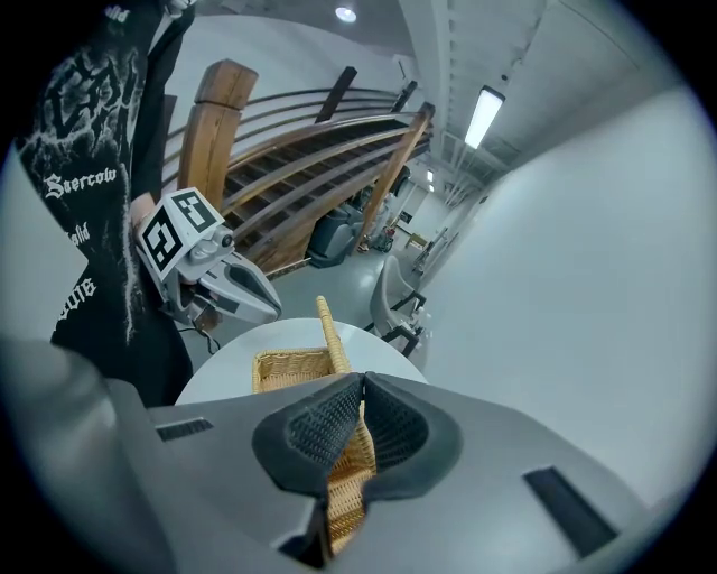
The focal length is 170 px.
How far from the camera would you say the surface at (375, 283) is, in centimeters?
245.6 centimeters

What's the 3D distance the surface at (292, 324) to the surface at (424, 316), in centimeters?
85.0 centimeters

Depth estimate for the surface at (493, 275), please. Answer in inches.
34.3 inches

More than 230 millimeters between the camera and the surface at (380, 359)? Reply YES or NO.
YES

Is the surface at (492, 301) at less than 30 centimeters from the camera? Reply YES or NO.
NO

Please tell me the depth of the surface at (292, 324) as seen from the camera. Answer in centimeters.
36.9 centimeters

